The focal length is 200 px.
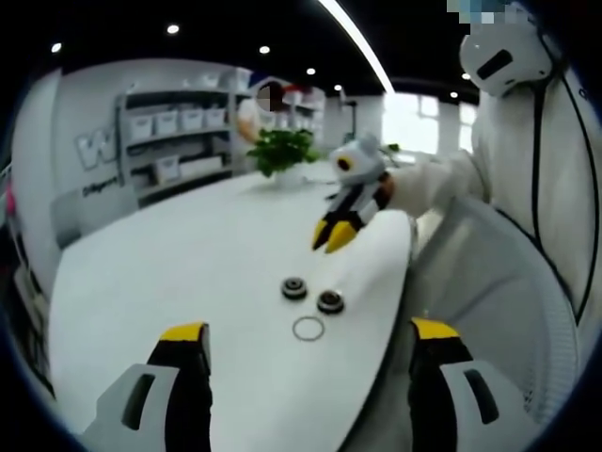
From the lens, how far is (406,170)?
31.1cm

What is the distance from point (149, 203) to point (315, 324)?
274.5cm

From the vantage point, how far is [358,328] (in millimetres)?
253

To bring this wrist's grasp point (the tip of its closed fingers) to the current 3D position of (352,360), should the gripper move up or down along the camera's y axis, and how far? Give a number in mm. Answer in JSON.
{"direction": "down", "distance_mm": 102}

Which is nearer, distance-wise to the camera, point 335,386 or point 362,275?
point 335,386

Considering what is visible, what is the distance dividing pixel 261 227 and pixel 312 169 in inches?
42.37

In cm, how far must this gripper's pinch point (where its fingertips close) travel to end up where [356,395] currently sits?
14.3

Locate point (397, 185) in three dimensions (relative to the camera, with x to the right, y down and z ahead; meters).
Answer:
(0.156, -0.077, 0.306)

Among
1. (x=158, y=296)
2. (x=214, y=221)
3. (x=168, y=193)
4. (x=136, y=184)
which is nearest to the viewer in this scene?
(x=158, y=296)

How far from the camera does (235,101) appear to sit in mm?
2297

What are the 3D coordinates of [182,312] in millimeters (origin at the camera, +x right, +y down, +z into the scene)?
(-205, 136, 268)

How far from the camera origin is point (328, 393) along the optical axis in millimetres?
167

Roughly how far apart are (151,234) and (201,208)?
257 mm

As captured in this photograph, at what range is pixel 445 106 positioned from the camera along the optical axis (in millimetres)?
3293

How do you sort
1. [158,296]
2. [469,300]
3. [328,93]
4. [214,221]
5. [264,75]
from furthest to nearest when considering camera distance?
[328,93], [264,75], [214,221], [158,296], [469,300]

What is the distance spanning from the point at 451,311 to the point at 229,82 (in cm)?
305.9

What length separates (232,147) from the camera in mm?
2301

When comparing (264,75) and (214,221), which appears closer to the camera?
(214,221)

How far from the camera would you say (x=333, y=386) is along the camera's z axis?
17.5 cm

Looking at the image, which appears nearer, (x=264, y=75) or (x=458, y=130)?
(x=264, y=75)

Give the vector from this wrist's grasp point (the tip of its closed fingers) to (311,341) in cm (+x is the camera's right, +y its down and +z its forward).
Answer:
(0.5, 8.8, 12.1)

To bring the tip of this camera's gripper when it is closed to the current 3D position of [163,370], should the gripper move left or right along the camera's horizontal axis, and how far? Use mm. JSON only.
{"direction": "left", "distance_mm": 58}

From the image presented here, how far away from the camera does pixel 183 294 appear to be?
30.6 centimetres

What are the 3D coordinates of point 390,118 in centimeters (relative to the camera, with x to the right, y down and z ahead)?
(217.0, -284.5, 415.7)

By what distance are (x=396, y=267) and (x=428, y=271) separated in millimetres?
76

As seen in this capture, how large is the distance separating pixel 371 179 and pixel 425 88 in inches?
215.42

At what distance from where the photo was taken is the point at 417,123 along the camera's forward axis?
12.672ft
